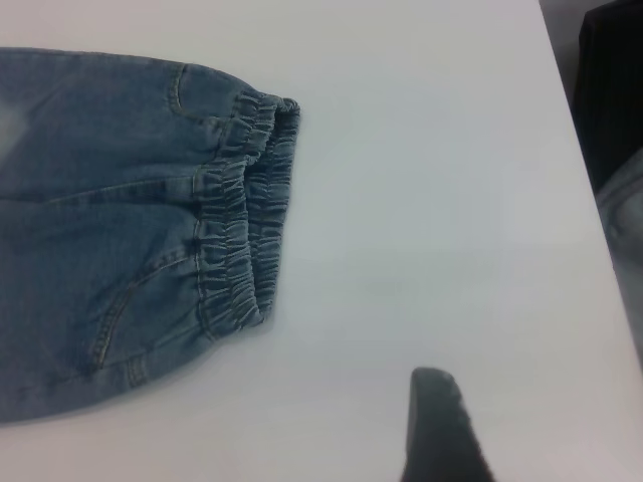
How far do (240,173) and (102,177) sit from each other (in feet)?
0.393

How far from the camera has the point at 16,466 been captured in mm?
406

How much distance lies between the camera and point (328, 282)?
0.457 meters

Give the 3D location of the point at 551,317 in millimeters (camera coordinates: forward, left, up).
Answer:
(427, -163, -49)

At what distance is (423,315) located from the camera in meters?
0.437

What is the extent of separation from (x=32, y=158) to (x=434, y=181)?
0.345 metres

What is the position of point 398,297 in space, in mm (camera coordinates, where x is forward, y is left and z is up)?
(446, -60, -37)

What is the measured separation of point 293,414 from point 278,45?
364 millimetres

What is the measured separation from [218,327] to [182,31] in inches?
13.42

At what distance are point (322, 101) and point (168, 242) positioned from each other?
0.192 metres

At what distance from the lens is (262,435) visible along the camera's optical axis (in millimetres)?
402

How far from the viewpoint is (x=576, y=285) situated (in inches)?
17.25

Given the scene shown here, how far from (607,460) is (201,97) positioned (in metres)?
0.419

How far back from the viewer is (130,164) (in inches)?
20.50

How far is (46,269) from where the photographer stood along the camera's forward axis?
1.587 ft

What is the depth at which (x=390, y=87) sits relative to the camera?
556 mm

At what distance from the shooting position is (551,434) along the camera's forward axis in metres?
0.386

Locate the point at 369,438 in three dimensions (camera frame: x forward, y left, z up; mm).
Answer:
(395, -34, -123)
